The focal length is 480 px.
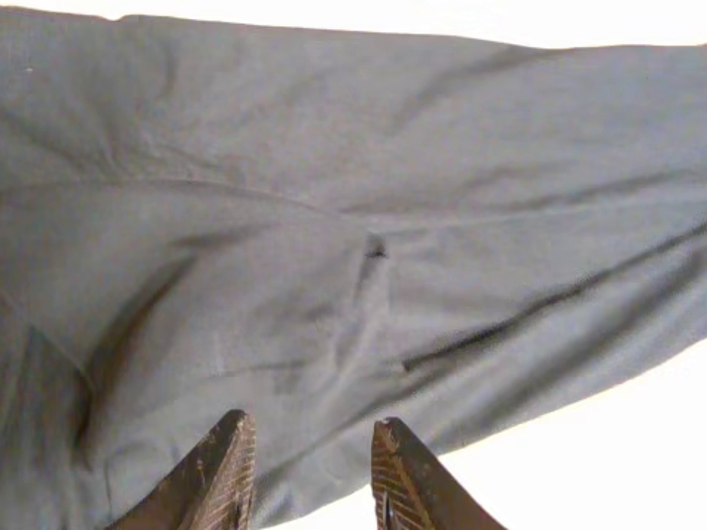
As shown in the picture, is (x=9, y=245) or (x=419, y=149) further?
(x=419, y=149)

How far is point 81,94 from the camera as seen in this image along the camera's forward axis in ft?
0.669

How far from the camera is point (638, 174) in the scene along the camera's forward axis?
33.6 cm

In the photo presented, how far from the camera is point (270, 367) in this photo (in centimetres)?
26.9

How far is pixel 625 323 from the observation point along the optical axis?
1.205 feet

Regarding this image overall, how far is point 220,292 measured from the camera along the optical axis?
0.248m

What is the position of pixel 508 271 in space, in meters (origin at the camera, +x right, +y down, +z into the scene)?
(0.099, 0.004, 0.315)

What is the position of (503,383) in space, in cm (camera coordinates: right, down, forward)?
(10.2, 8.2, 33.8)

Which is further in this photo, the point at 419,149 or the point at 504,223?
the point at 504,223

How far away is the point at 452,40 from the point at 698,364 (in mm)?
340

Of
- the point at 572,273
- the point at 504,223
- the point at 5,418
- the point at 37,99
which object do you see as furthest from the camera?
the point at 572,273

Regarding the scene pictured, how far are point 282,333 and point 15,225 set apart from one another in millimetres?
141

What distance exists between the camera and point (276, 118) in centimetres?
23.8

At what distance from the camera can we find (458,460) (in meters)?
0.340

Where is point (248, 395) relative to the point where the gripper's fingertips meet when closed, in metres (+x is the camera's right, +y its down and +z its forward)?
(-0.052, 0.040, 0.174)

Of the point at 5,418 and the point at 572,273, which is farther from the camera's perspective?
the point at 572,273

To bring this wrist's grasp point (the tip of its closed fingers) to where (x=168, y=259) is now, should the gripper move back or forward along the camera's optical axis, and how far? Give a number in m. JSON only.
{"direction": "forward", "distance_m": 0.140}

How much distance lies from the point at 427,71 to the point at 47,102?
0.617ft

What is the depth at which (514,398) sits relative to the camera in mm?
345

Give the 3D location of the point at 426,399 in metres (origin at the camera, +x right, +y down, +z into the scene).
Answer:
(0.047, 0.088, 0.316)

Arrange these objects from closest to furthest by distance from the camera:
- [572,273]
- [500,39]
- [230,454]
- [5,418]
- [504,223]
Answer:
[230,454] → [5,418] → [500,39] → [504,223] → [572,273]

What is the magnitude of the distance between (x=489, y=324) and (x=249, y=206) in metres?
0.175

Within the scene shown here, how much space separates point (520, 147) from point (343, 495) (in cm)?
24.6

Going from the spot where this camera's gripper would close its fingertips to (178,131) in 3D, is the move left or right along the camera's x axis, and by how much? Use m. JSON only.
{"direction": "left", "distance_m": 0.075}

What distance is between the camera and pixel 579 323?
350 millimetres

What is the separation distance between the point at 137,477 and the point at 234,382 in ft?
0.248

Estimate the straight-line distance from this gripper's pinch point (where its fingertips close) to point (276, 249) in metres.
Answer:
0.168
